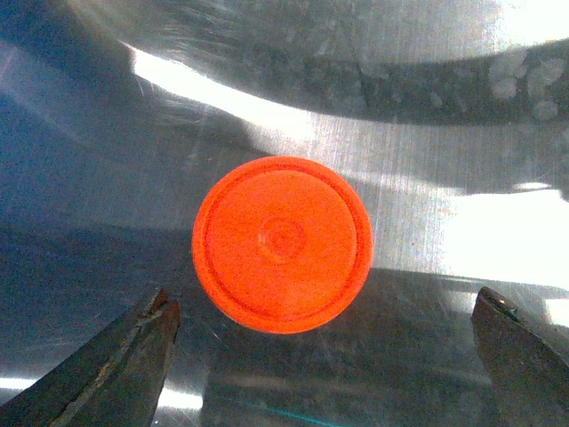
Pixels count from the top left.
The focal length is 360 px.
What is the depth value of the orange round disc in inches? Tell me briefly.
3.6 inches from the camera.
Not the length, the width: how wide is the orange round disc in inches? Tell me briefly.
I'd put it at 1.8 inches.
